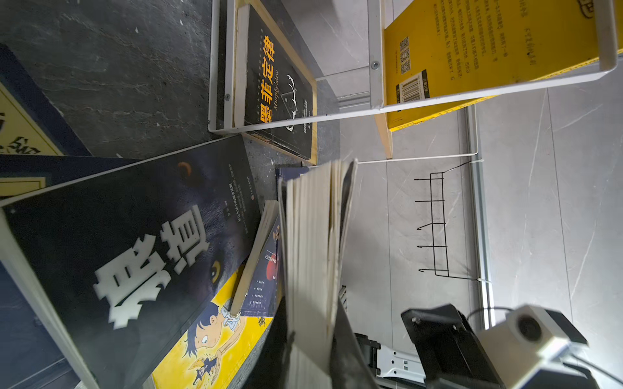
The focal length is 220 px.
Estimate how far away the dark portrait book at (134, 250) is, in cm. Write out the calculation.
Physical size ~ 14.1 cm
Opposite edges: (112, 169), (164, 355)
Size in the image = sqrt((164 - 112)**2 + (355 - 169)**2) = 193 px
Distance = focal length * physical size / size in the image = 220 * 14.1 / 193 = 16.1 cm
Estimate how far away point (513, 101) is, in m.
0.735
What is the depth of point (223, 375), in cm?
26.2
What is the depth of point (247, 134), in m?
0.287
